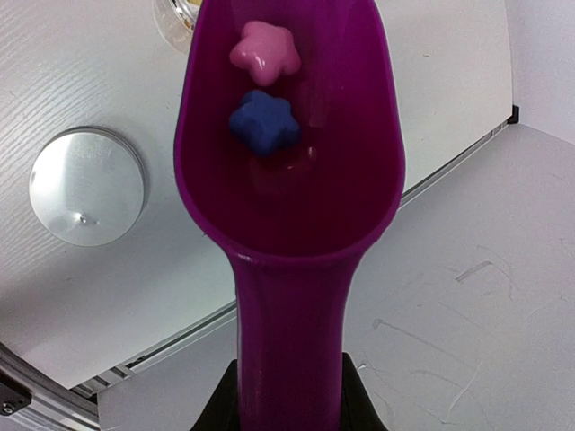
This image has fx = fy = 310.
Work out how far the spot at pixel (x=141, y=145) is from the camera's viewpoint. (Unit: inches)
7.5 inches
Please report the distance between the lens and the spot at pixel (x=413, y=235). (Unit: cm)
32.0 centimetres
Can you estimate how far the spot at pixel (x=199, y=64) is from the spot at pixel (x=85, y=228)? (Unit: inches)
7.1 inches
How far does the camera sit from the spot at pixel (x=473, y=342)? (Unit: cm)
21.3 centimetres
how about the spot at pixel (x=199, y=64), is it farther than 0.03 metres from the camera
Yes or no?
yes
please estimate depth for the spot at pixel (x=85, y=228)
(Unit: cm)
19.6 centimetres
